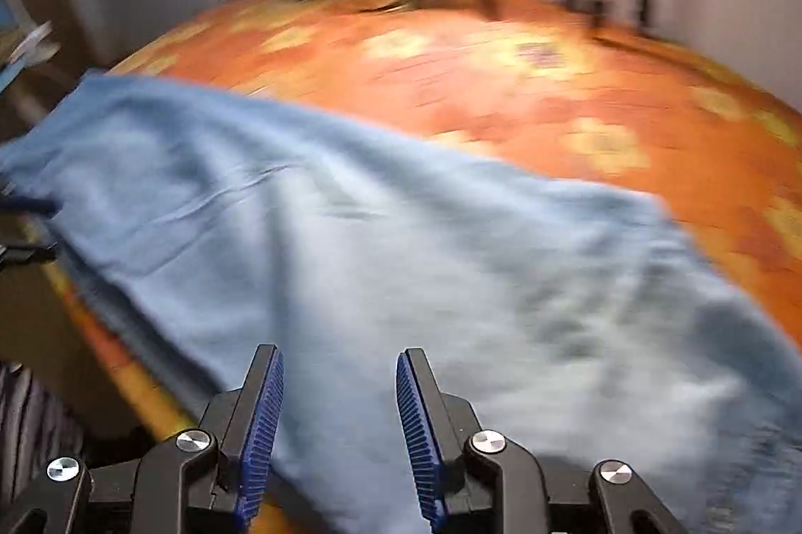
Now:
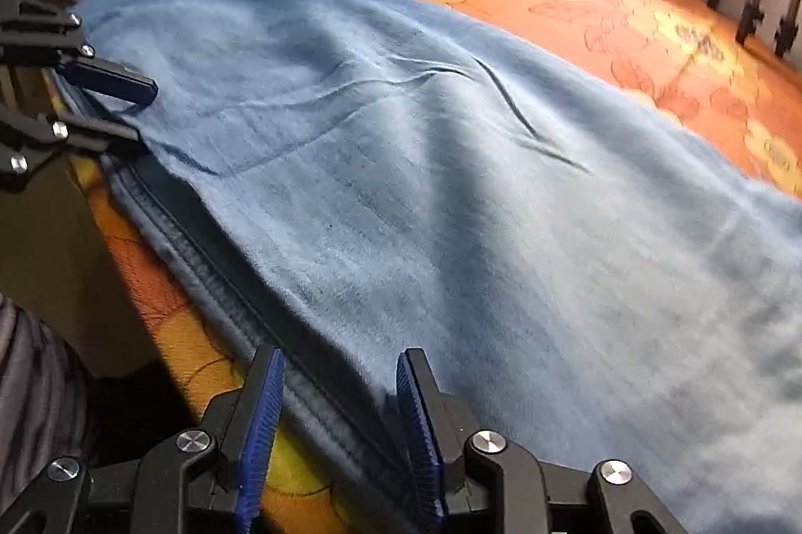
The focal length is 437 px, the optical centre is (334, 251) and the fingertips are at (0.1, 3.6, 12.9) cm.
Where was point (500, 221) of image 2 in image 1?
[306, 274]
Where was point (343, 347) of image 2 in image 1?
[217, 369]
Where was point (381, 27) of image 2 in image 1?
[240, 140]
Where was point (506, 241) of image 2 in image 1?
[310, 288]
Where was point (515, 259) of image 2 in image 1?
[315, 300]
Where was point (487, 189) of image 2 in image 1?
[298, 255]
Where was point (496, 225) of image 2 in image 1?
[304, 277]
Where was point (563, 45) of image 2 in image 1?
[391, 108]
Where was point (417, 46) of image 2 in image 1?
[263, 152]
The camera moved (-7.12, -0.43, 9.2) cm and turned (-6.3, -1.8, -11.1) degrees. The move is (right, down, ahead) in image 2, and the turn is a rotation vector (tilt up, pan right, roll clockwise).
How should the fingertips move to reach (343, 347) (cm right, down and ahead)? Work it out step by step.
Match in image 1: (217, 369)
Lens distortion: too large to triangulate
Depth by eye ≈ 12.8 cm
Right of the camera = (x - centre x) × depth / focal length = (343 - 334) × 12.8 / 437 = 0.3 cm
Down from the camera = (y - centre y) × depth / focal length = (347 - 251) × 12.8 / 437 = 2.8 cm
Offset = (right, down, depth) - fingertips = (0.3, 2.8, 12.8) - (0.1, 3.6, 12.9) = (0.2, -0.8, -0.1) cm
Between the fingers? yes
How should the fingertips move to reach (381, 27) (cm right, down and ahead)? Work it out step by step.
Match in image 1: (240, 140)
Lens distortion: too large to triangulate
Depth by eye ≈ 23.0 cm
Right of the camera ≈ 2.7 cm
Down from the camera ≈ -13.1 cm
Offset = (right, down, depth) - fingertips = (2.7, -13.1, 23.0) - (0.1, 3.6, 12.9) = (2.6, -16.7, 10.1) cm
Between the fingers? no
